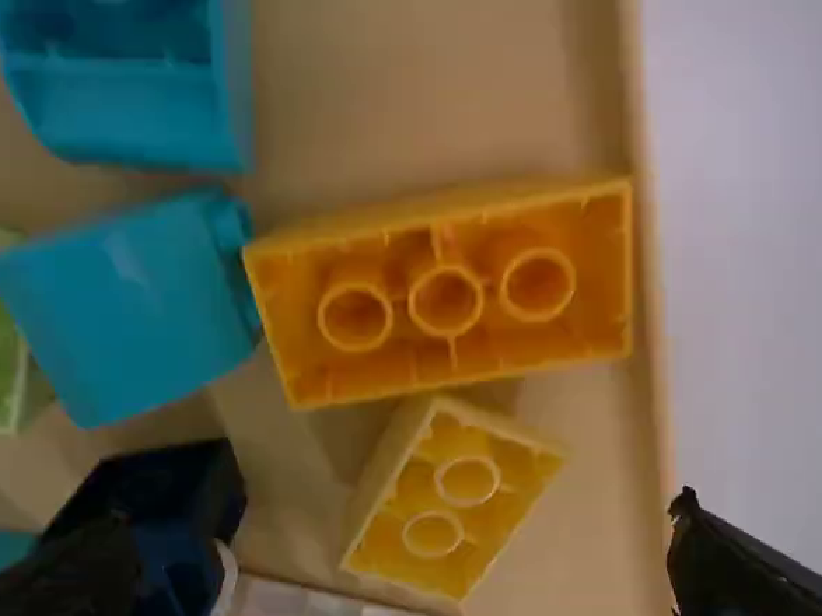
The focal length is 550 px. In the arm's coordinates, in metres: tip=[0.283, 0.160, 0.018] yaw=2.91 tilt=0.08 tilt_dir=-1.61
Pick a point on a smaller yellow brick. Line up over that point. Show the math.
Smaller yellow brick: pixel (468, 508)
Going straight down, the gripper lands at: (406, 464)
Gap right in the picture ≈ 0.014 m
Gap up in the picture ≈ -0.014 m
Picture right, in the arm's axes = (cos(yaw), sin(yaw)) = (cos(2.91), sin(2.91)) = (-0.973, 0.230)
Picture up, in the arm's axes = (-sin(yaw), cos(yaw)) = (-0.230, -0.973)
Move = gap right · picture right + gap up · picture up = 0.014 · (-0.973, 0.230) + (-0.014) · (-0.230, -0.973) = (-0.010, 0.017) m
Goal = tip + move = (0.283, 0.160) + (-0.010, 0.017) = (0.273, 0.177) m
Distance to move = √((-0.010)² + 0.017²) = 0.01972 m
Lined up before the move (within 0.02 m)? 0.01972 < 0.02, so yes
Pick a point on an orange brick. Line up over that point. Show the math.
Orange brick: pixel (579, 268)
Going straight down, the gripper lands at: (406, 464)
Gap right in the picture ≈ 0.031 m
Gap up in the picture ≈ 0.042 m
Picture right, in the arm's axes = (cos(yaw), sin(yaw)) = (cos(2.91), sin(2.91)) = (-0.973, 0.230)
Picture up, in the arm's axes = (-sin(yaw), cos(yaw)) = (-0.230, -0.973)
Move = gap right · picture right + gap up · picture up = 0.031 · (-0.973, 0.230) + 0.042 · (-0.230, -0.973) = (-0.040, -0.034) m
Goal = tip + move = (0.283, 0.160) + (-0.040, -0.034) = (0.243, 0.126) m
Distance to move = √((-0.040)² + (-0.034)²) = 0.052 m
Lined up before the move (within 0.02 m)? 0.052 ≥ 0.02, so no
